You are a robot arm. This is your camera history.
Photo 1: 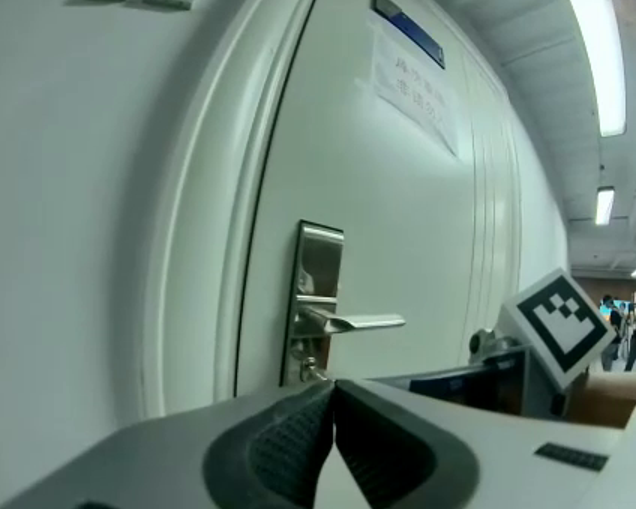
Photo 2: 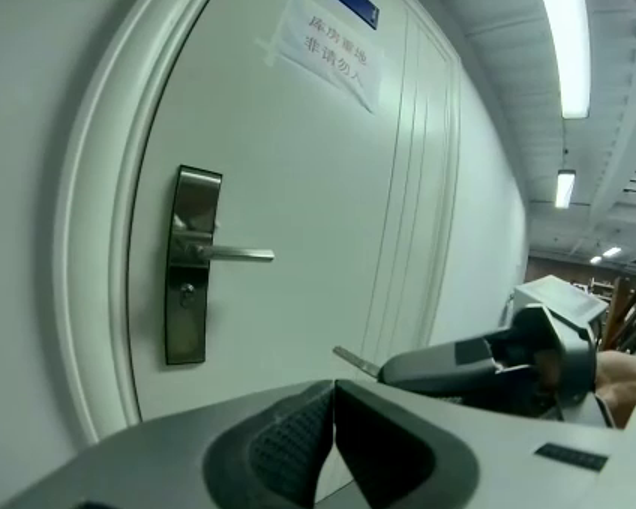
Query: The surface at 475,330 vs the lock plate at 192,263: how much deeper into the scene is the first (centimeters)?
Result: The surface at 475,330 is 109.1 cm farther back.
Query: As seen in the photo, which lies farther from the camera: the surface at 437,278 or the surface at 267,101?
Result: The farther one is the surface at 437,278.
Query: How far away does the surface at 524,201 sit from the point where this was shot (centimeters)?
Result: The surface at 524,201 sits about 236.7 cm away.
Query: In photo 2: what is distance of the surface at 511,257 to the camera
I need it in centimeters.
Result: Somewhere near 205.2 cm.
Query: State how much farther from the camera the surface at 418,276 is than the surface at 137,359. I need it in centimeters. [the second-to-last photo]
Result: The surface at 418,276 is 22.8 cm farther back.
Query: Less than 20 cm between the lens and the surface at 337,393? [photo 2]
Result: yes
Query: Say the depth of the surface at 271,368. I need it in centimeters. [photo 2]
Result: The camera is 46.5 cm from the surface at 271,368.
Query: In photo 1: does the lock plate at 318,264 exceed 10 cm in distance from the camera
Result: yes
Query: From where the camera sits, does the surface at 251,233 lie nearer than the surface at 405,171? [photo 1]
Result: yes
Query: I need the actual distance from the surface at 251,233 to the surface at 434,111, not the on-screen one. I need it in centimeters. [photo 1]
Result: They're about 52.2 cm apart.
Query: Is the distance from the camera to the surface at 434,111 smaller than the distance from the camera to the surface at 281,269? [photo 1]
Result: no
